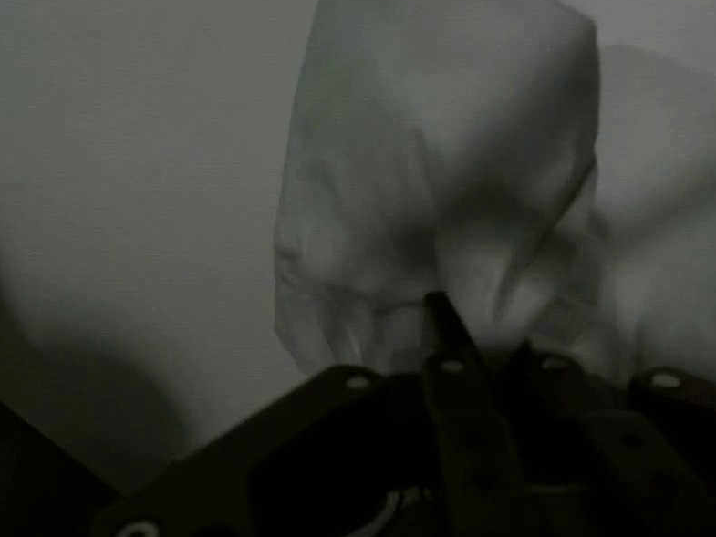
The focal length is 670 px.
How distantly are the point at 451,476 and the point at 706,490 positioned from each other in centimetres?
3.3

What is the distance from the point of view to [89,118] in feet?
1.50

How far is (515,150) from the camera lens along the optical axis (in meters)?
0.15

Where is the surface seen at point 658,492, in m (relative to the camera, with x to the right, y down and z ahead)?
(0.039, 0.029, 0.088)

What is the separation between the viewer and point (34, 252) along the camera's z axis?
559mm

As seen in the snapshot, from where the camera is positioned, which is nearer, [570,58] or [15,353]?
[570,58]

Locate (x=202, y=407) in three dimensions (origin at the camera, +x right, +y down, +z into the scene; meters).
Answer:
(-0.139, 0.125, 0.592)

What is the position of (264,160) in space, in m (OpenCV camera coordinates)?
(-0.060, -0.069, 0.425)

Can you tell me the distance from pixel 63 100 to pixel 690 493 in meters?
0.47

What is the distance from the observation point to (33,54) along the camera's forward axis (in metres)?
0.45

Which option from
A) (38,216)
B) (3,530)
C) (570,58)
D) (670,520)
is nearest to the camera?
(670,520)

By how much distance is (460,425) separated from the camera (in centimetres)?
10.2

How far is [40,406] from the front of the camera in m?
0.69

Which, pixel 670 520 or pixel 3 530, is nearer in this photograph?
pixel 670 520

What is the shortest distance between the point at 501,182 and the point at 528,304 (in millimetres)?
28

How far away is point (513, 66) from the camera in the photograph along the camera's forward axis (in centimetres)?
15.8

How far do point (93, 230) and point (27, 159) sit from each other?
71mm

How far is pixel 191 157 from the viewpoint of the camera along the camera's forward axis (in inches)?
17.55

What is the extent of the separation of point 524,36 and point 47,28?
37.8 centimetres

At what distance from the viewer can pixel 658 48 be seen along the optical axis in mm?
311

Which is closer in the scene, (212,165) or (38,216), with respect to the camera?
(212,165)

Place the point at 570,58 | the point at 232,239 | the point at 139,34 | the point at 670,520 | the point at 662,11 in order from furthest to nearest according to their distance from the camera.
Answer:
1. the point at 232,239
2. the point at 139,34
3. the point at 662,11
4. the point at 570,58
5. the point at 670,520

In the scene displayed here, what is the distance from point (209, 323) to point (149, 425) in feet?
0.58
